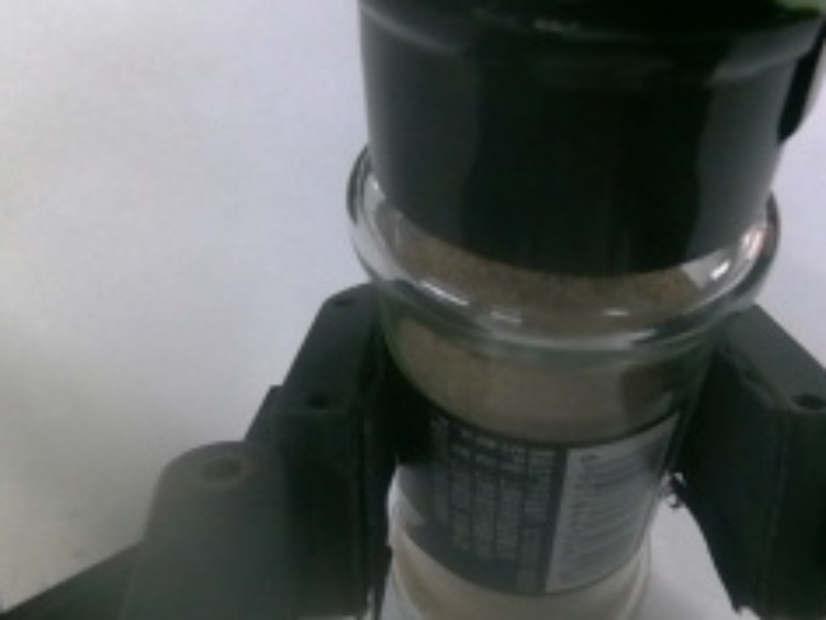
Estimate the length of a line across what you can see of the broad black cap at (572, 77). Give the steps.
Actual size ≈ 3.0 cm
Endpoints: (365, 77), (817, 77)
Size in the image = 817 - 365 = 452 px
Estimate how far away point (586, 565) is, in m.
0.081
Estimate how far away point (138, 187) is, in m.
0.208
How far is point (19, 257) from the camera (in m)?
0.187
